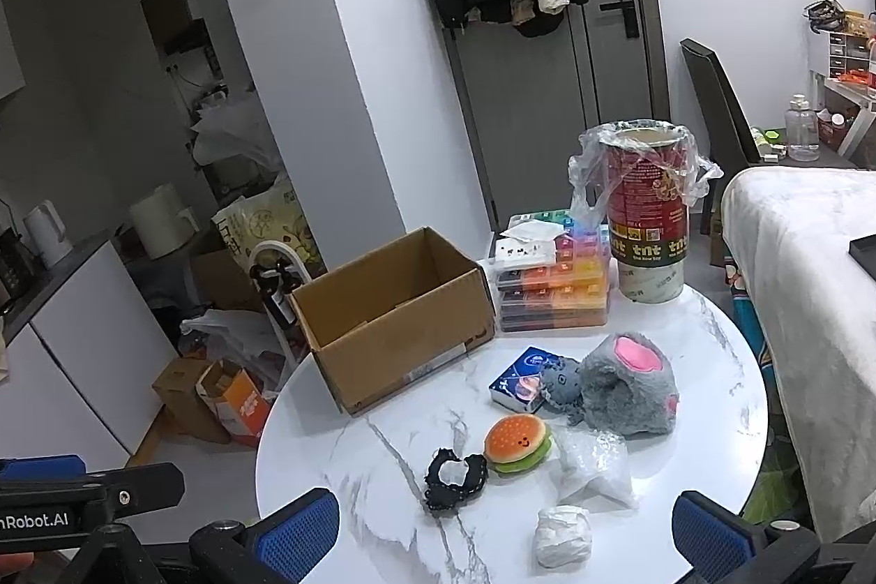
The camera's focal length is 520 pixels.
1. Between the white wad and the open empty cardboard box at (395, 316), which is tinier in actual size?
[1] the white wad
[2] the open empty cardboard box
[1] the white wad
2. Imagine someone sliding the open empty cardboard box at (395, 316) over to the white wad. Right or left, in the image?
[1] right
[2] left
[1] right
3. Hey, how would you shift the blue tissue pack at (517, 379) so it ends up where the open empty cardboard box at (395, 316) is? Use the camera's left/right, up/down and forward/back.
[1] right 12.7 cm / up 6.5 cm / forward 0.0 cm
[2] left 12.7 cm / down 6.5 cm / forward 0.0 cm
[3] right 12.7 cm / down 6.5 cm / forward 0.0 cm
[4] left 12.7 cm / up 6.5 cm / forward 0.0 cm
[4] left 12.7 cm / up 6.5 cm / forward 0.0 cm
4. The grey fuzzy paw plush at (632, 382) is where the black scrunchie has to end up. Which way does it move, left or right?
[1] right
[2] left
[1] right
